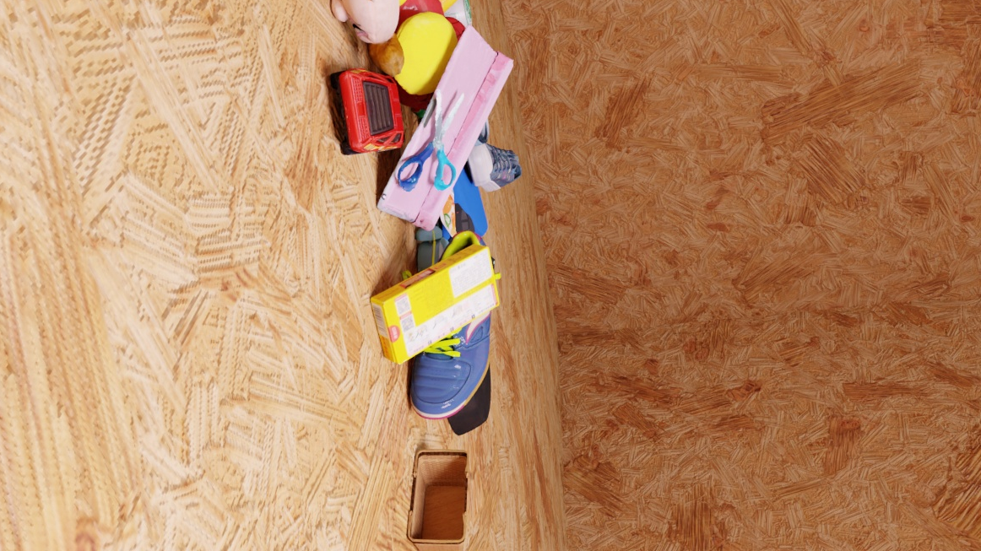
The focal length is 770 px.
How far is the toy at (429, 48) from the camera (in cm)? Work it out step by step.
Opposite edges: (425, 11), (425, 94)
True size parallel to the image plane ≈ 9.3 cm
Size in the image = 94 - 11 = 83 px
Distance = focal length * true size / size in the image = 770 * 9.3 / 83 = 86.3 cm
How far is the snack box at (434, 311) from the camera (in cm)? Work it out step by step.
Opposite edges: (379, 339), (498, 275)
True size parallel to the image plane ≈ 14.7 cm
Size in the image = sqrt((498 - 379)^2 + (339 - 275)^2) = 135 px
Distance = focal length * true size / size in the image = 770 * 14.7 / 135 = 83.8 cm
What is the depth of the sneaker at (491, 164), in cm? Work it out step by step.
Opposite edges: (469, 167), (520, 167)
True size parallel to the image plane ≈ 8.8 cm
Size in the image = 520 - 469 = 51 px
Distance = focal length * true size / size in the image = 770 * 8.8 / 51 = 132.9 cm
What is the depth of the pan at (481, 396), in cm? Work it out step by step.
Opposite edges: (469, 215), (462, 435)
True size parallel to the image plane ≈ 33.1 cm
Size in the image = sqrt((469 - 462)^2 + (435 - 215)^2) = 220 px
Distance = focal length * true size / size in the image = 770 * 33.1 / 220 = 115.8 cm
